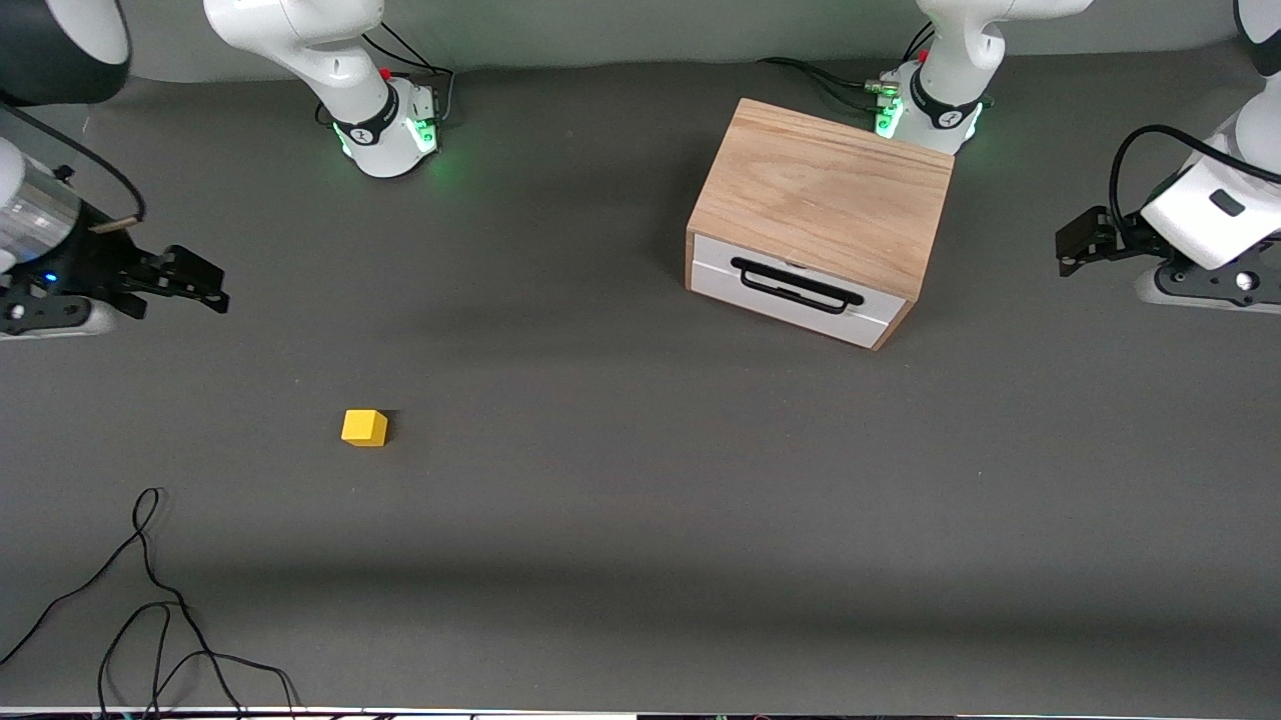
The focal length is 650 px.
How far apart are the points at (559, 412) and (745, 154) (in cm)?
50.7
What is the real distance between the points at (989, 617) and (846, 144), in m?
0.730
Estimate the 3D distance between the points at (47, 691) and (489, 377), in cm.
79.5
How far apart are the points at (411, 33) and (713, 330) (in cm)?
84.0
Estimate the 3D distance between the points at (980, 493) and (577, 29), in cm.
110.2
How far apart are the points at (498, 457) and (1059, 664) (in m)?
0.880
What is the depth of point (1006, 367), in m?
1.078
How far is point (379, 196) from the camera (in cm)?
125.4
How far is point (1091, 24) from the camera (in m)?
1.255
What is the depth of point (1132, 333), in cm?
108.8
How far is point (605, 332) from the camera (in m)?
1.134
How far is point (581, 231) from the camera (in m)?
1.206
